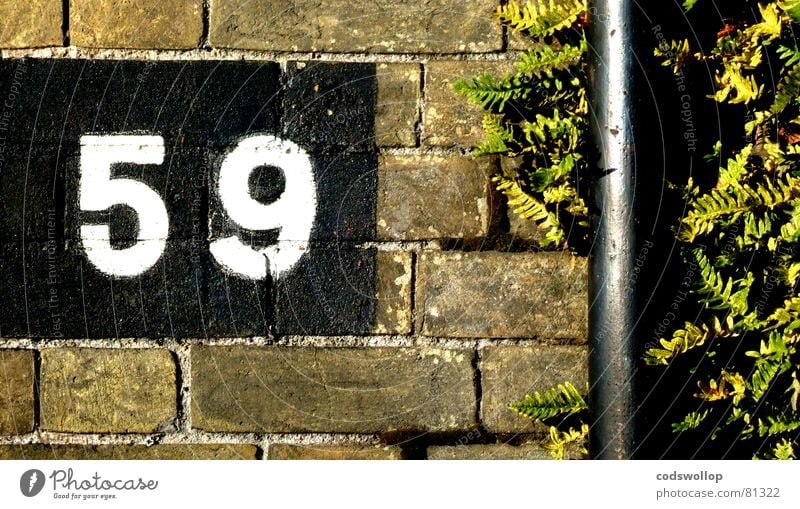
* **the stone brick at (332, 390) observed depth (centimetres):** 102.5
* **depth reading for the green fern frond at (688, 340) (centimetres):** 94.6
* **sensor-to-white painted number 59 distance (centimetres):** 101.5
